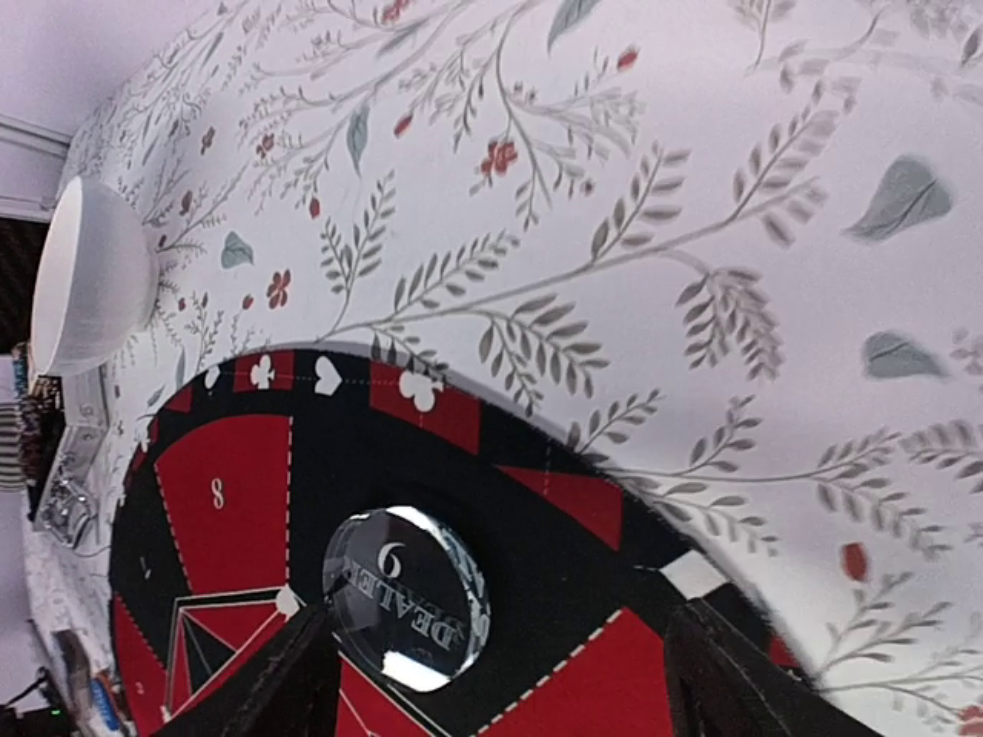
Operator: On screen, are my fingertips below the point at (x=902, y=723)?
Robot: No.
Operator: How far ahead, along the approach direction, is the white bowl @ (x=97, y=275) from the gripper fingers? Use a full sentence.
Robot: The approach-axis offset between the TCP and the white bowl is 14.7 cm.
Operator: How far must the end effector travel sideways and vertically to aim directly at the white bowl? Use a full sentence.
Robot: The planar move that aligns the end effector with the white bowl is 20.0 cm left and 3.9 cm up.
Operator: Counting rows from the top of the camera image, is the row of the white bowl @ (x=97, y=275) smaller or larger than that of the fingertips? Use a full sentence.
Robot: The row number is smaller for the white bowl @ (x=97, y=275).
